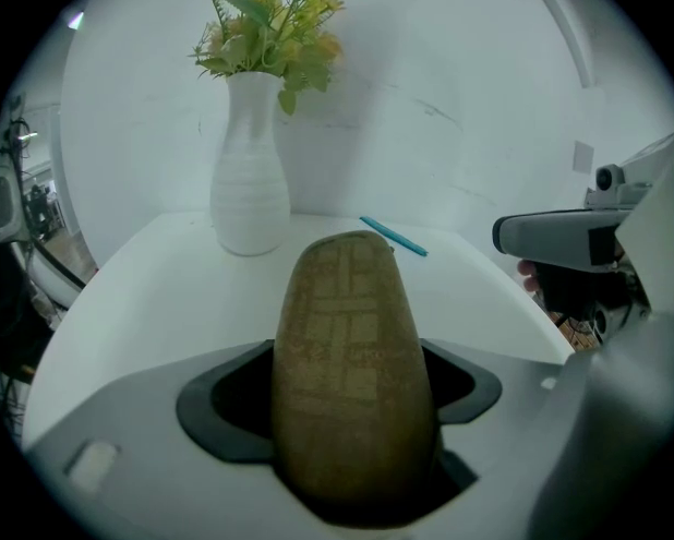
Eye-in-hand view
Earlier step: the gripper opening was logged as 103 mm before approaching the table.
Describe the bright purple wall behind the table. The wall is white, not purple.
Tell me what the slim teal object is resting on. The white table
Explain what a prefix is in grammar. A prefix is a group of letters added to the start of a word to change its meaning.
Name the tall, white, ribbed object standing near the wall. A vase
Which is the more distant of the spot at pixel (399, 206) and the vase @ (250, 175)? the spot at pixel (399, 206)
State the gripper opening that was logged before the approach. 103 mm
